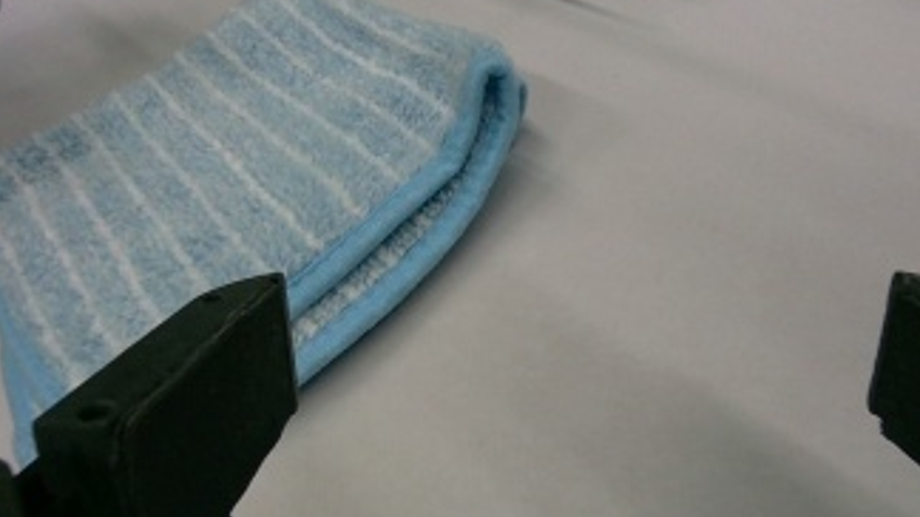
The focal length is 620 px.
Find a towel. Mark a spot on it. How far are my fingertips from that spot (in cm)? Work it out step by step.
Where the fingertips would meet: pixel (573, 288), depth ≈ 11.2 cm
Towel: pixel (293, 157), depth ≈ 18.6 cm
Forward = object depth - fingertip depth = 18.6 - 11.2 = 7.4 cm
Right of the fingertips ≈ -7.8 cm
Down from the fingertips ≈ -3.5 cm
Distance = sqrt(forward^2 + right^2 + down^2) = sqrt(7.4^2 + (-7.8)^2 + (-3.5)^2) = 11.3 cm
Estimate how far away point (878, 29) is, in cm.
19.8
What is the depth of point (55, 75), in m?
0.29
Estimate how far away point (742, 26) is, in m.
0.21
